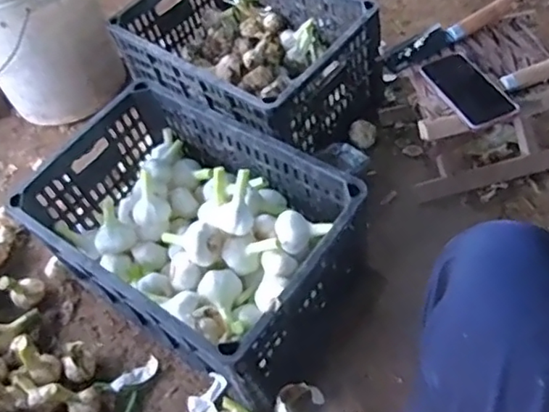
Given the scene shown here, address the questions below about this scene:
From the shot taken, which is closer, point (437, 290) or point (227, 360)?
point (437, 290)

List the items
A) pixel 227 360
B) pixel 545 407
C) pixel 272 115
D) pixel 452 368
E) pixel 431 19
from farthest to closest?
pixel 431 19
pixel 272 115
pixel 227 360
pixel 452 368
pixel 545 407

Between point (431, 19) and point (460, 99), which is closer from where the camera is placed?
point (460, 99)

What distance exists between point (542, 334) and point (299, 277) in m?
0.332

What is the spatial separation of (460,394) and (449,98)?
1.763ft

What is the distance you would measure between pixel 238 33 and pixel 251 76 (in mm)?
124

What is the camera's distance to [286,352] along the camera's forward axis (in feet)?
2.843

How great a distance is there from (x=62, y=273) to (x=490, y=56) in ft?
2.710

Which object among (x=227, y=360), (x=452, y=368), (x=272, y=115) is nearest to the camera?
(x=452, y=368)

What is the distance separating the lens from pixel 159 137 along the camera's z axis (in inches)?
39.63

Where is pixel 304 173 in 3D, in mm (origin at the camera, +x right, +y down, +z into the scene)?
(44, -47, 819)

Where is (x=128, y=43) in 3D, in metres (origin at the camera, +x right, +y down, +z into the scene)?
(-0.272, -0.302, 1.052)

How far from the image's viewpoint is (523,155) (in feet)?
3.175

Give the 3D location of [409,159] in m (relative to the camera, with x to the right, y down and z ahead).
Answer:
(0.247, -0.085, 1.034)

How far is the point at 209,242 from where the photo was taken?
31.95 inches

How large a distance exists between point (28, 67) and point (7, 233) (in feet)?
1.099

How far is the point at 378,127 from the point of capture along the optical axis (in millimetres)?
1075

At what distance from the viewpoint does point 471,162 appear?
100.8cm

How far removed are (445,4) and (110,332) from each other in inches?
41.72

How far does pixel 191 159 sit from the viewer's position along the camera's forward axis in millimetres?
1002

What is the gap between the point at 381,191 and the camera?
101.4 cm

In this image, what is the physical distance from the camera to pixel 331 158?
3.246 ft
